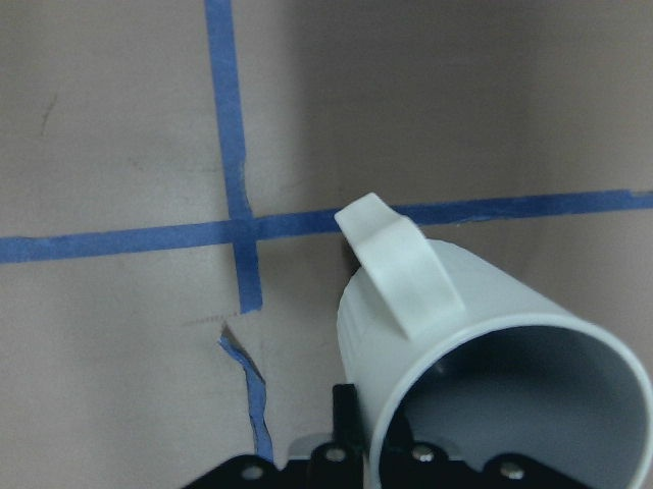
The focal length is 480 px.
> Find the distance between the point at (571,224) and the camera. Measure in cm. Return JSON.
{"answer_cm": 23.2}
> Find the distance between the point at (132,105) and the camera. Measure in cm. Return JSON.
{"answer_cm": 19.9}
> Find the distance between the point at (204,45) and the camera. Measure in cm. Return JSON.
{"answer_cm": 19.6}
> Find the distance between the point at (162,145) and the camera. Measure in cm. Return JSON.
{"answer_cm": 20.4}
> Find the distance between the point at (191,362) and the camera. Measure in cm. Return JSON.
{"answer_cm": 23.0}
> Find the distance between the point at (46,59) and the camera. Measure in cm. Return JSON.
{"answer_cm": 19.1}
